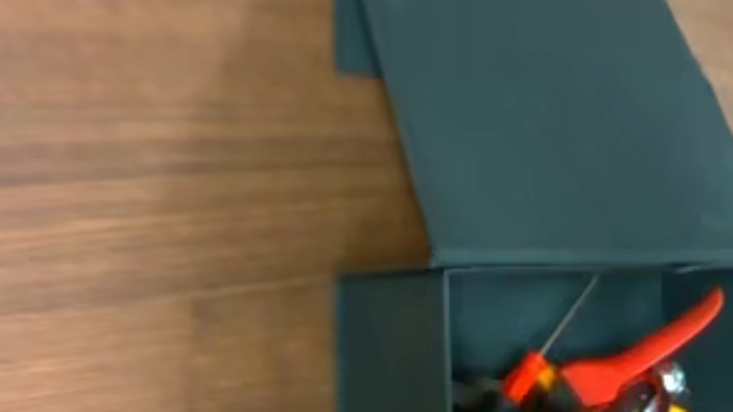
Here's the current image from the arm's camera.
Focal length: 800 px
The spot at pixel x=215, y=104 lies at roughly 0.328 metres from the camera.
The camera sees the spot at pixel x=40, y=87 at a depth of 0.301 metres.
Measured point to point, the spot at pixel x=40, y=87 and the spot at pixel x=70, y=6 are 0.032 metres apart.
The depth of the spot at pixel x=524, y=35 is 0.353 metres.
